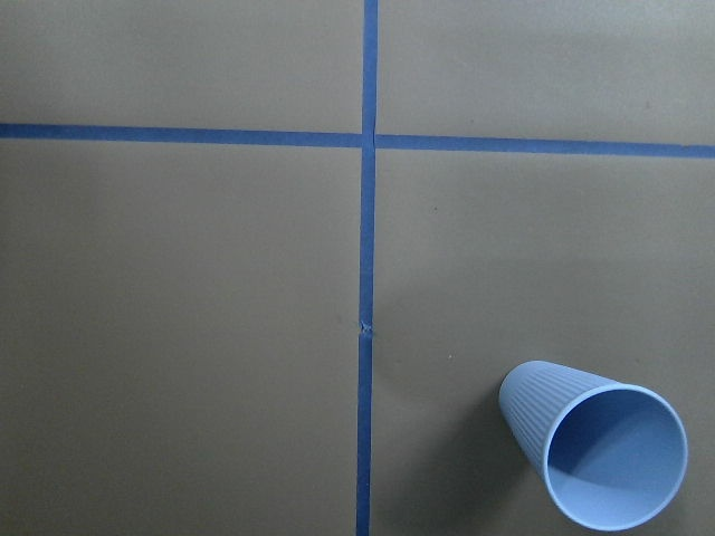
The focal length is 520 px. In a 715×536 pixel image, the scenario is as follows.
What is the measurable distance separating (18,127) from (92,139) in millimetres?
48

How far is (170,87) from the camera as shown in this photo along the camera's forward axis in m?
0.348

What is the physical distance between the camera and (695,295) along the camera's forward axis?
1.275ft

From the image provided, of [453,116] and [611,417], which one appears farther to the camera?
[453,116]

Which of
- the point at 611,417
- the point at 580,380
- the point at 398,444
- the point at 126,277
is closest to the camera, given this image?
the point at 580,380

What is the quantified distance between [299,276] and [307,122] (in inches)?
4.19

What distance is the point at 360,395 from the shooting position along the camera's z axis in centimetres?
37.3

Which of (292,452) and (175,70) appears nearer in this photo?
(175,70)

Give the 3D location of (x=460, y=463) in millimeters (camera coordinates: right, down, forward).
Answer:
(76, 142, 382)

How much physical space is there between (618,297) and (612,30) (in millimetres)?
192

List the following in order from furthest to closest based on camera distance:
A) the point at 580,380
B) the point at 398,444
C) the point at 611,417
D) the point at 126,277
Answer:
the point at 398,444
the point at 126,277
the point at 611,417
the point at 580,380

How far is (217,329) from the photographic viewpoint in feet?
1.186

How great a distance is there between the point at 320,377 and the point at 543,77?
26.6 centimetres

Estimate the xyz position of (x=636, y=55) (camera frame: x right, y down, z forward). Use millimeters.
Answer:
(200, -155, 372)

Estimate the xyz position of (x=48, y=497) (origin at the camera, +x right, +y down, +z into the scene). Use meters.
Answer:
(-0.215, 0.157, 0.359)

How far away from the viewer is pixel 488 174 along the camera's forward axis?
0.370 m

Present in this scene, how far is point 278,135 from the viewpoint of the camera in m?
0.356

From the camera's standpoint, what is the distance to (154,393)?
36.1 centimetres

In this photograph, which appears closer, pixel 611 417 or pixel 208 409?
pixel 611 417

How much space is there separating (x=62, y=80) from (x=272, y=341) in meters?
0.222

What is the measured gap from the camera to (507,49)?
1.197 ft

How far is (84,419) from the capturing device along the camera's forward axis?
358mm

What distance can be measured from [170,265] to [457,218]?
20.2 centimetres
